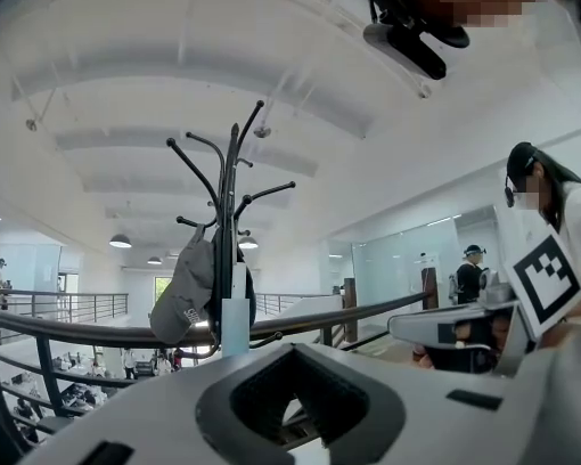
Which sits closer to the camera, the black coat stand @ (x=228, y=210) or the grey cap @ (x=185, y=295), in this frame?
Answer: the grey cap
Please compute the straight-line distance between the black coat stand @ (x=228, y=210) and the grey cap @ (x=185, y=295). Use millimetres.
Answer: 243 millimetres
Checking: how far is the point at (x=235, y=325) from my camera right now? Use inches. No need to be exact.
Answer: 13 inches
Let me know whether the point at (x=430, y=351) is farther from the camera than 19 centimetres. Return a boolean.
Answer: false
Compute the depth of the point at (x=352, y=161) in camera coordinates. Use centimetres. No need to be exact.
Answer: 294 centimetres
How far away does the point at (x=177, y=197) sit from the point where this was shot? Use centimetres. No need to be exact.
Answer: 416 centimetres
